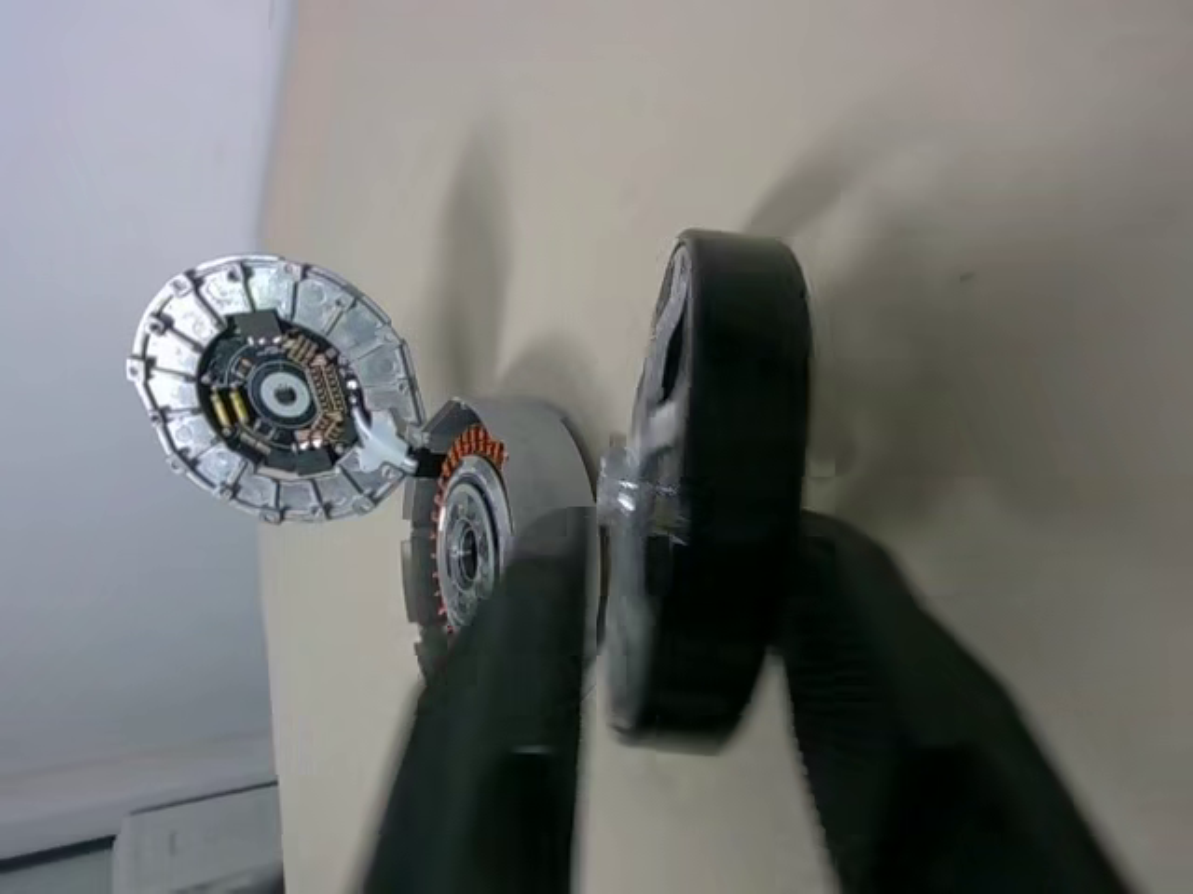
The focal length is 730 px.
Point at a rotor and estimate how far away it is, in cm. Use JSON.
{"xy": [718, 468], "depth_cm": 7.3}
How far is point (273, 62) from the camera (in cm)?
68.6
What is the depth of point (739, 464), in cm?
7.4
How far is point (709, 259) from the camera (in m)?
0.08
